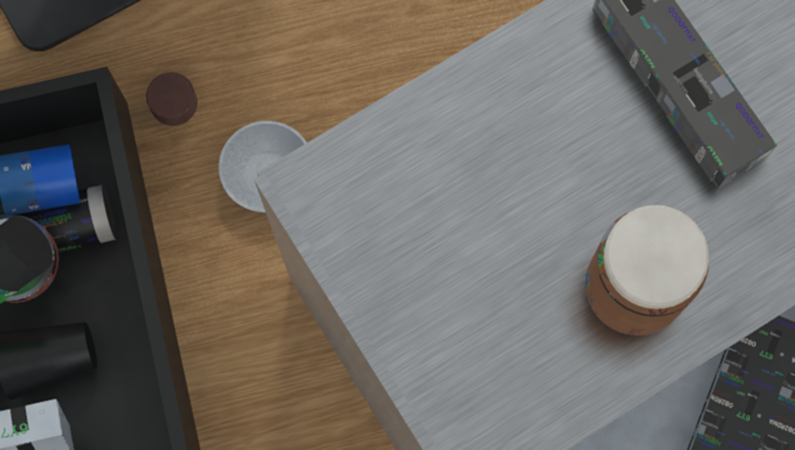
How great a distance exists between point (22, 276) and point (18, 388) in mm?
146

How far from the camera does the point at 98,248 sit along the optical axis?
168.4cm

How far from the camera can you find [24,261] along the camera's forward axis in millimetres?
1503

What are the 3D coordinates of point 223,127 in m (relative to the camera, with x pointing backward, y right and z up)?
(-1.716, -0.185, 0.103)

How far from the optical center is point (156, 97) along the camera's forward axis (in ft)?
5.558

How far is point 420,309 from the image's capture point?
126.0cm

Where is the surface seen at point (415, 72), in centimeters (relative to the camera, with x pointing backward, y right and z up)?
(-172.9, 2.0, 16.3)

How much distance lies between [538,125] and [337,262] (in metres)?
0.195

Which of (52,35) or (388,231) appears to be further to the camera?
(52,35)

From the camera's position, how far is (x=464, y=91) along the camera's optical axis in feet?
4.268

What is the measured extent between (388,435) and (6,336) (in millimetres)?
393

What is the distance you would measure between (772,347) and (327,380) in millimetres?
492

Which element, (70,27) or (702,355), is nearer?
(702,355)

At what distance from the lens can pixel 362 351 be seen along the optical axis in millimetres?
1252

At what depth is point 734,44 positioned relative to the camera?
130.9 centimetres

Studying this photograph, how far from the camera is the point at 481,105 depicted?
129.8cm

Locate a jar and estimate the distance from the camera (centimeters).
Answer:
(647, 270), 114.7 centimeters

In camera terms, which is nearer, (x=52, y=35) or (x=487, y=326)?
(x=487, y=326)
